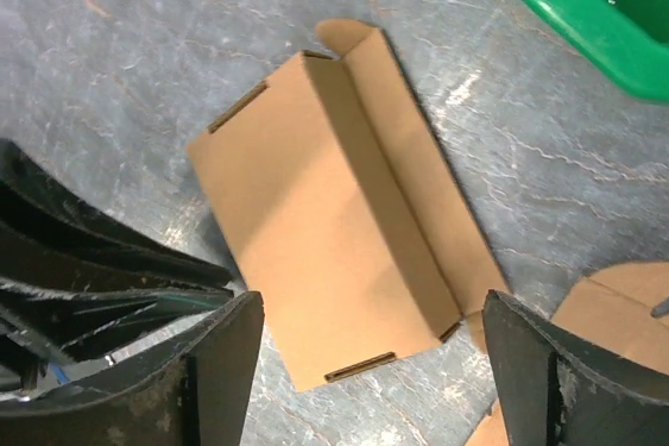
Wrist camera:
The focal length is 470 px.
Input: To pick up the brown cardboard box at x=341, y=212, how wide is it across (inches)? Number only.
Output: 4.2
Input: Range to the brown cardboard box at x=341, y=212 (inches)? Number only.
Output: 7.5
